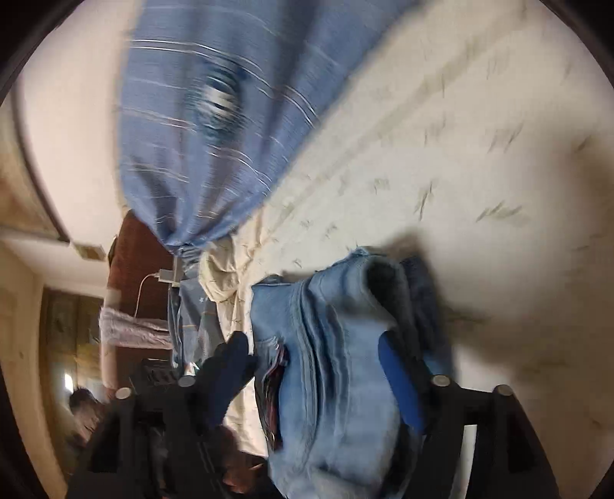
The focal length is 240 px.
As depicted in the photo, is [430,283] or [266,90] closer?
[430,283]

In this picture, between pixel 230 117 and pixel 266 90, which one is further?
pixel 230 117

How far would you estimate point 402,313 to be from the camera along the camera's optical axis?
12.0cm

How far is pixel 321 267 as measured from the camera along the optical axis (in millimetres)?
233

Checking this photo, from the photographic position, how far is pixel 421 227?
0.442ft

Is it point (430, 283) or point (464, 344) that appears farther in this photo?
point (430, 283)

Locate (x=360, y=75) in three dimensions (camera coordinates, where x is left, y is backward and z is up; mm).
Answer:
(-53, -188, 211)

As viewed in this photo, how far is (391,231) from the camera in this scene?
158 millimetres

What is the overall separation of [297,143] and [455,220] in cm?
25.7

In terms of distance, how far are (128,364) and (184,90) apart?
0.97m

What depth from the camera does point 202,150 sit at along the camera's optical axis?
352 mm

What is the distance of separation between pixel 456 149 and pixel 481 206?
4.1cm

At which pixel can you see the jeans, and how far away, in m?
(338,365), 0.137 m

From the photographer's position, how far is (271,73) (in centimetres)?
22.4

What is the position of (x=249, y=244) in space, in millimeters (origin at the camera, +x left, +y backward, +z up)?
(123, -455, 51)

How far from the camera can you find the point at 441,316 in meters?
0.12

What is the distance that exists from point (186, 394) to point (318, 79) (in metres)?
0.32

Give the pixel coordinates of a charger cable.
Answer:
(141, 285)

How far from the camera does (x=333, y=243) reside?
0.22 meters
